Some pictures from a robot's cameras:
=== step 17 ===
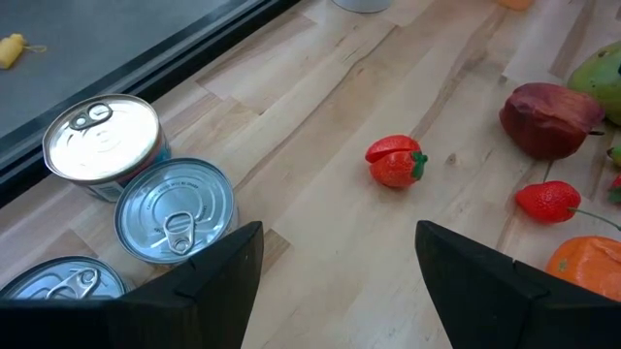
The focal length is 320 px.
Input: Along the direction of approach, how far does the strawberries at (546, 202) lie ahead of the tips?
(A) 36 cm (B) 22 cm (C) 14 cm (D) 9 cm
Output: (C)
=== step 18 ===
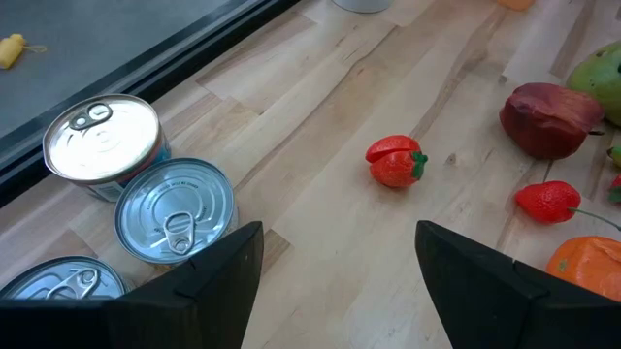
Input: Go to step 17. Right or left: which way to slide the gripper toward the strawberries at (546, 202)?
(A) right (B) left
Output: (A)
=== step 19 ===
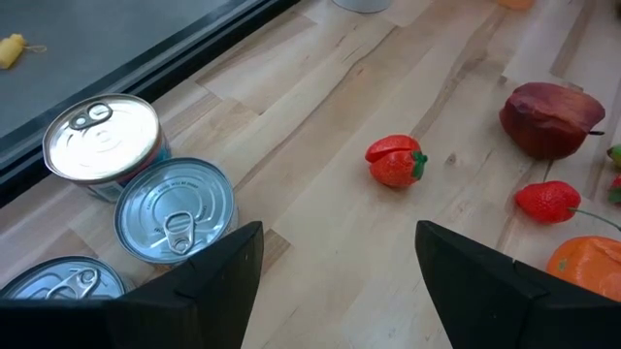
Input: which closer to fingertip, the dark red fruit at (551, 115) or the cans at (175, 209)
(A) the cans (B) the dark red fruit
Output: (A)
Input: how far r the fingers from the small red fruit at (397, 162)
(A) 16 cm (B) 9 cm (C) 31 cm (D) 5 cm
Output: (A)
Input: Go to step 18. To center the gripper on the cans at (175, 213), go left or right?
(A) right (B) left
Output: (B)
